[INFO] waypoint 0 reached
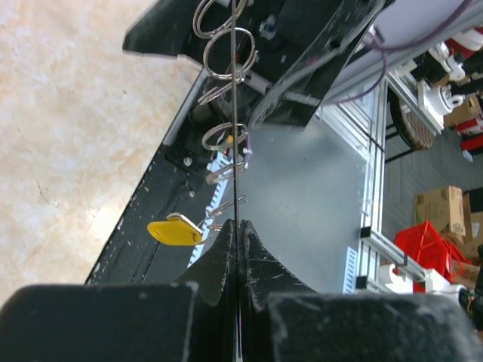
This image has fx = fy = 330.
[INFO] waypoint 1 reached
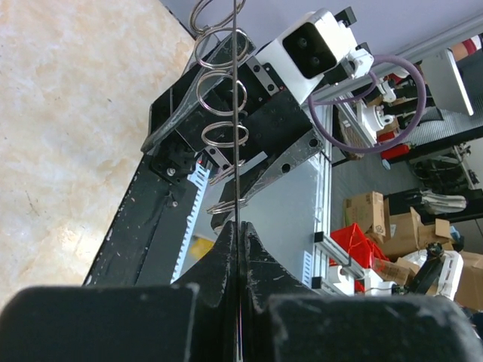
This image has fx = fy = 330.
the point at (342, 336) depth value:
31 millimetres
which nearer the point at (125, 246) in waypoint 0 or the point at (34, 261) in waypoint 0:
the point at (34, 261) in waypoint 0
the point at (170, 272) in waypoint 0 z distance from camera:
454 millimetres
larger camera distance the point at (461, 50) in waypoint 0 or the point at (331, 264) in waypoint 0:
the point at (461, 50) in waypoint 0
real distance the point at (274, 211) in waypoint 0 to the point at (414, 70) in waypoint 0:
993 millimetres
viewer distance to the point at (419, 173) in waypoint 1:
4711 millimetres
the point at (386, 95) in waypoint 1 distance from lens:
1254 millimetres
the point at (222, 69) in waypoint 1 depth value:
250 millimetres
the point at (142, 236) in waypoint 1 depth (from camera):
469 millimetres
